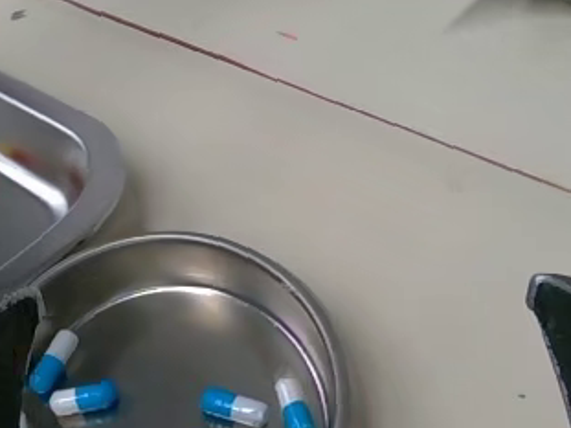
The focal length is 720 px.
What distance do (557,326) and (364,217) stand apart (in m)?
0.150

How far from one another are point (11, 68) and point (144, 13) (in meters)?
0.072

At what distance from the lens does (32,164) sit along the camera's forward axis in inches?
10.98

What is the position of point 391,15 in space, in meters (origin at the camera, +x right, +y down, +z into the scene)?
(0.048, -0.091, 0.343)

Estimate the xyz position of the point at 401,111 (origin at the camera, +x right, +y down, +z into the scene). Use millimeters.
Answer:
(45, -40, 291)

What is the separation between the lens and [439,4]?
0.348 m

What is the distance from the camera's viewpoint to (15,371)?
0.084 m

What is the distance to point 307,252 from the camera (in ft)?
0.779

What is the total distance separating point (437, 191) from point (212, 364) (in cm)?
10.2

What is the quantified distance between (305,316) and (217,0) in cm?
21.8

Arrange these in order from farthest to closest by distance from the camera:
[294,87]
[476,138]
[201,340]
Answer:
1. [294,87]
2. [476,138]
3. [201,340]

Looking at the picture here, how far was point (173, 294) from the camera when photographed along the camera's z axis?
0.223m

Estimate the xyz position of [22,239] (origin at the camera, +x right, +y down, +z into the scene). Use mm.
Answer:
(-97, 9, 258)

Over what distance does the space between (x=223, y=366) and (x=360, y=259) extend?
5.8cm

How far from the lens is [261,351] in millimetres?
207

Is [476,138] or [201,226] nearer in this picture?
[201,226]

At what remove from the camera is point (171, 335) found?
0.216 m

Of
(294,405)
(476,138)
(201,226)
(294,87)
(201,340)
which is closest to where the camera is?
(294,405)

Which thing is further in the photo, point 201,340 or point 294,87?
point 294,87

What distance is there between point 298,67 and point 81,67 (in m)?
0.101

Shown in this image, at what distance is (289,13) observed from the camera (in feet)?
1.154

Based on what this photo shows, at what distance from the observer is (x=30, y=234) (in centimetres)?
26.0

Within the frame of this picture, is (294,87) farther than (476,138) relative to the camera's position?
Yes
